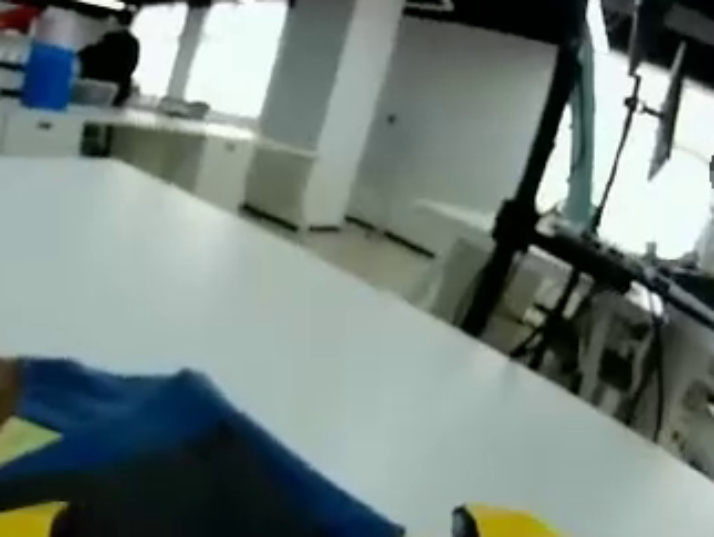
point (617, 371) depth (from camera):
1839 millimeters
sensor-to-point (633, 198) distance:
3664 millimeters
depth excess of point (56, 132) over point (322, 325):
1415 millimeters
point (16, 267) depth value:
305 millimeters
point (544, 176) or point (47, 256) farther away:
Point (544, 176)
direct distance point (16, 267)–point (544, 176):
648 millimeters
